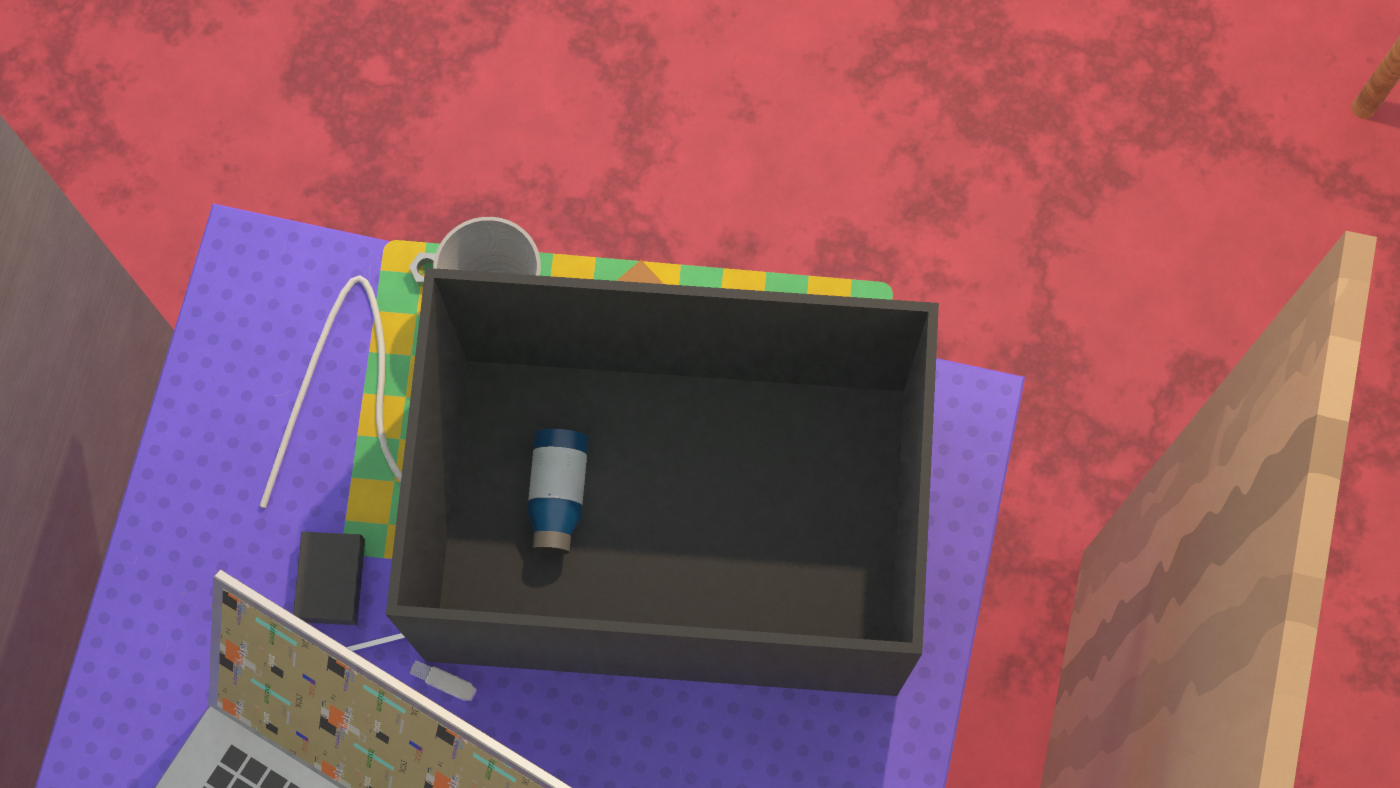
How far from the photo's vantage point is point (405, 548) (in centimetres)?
156.2

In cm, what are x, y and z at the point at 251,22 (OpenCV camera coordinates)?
(-53.2, -44.1, 258.2)

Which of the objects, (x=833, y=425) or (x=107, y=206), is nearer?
(x=833, y=425)

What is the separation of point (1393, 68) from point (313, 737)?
1.436 metres

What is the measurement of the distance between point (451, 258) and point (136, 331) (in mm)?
606

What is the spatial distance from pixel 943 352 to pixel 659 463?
0.749 metres

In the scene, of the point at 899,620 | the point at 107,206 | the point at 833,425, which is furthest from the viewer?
the point at 107,206

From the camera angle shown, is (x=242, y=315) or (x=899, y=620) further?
(x=242, y=315)

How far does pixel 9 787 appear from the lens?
2.161m

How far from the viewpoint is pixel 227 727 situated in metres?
1.727

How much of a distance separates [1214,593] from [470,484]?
60.3 centimetres

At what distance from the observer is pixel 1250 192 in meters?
2.515

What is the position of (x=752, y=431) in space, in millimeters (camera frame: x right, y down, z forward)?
(43, 31, 1798)

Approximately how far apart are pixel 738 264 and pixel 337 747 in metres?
0.986

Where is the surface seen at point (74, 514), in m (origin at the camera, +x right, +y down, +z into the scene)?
(-0.626, 0.121, 2.178)

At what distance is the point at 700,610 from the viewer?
5.769ft

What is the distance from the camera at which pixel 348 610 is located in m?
1.740

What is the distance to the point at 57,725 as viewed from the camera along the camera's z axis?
5.709 feet

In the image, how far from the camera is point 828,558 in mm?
1769

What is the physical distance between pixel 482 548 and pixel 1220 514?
586 mm

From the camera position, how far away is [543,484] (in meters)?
1.744

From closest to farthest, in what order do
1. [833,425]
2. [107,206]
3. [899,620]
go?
[899,620]
[833,425]
[107,206]
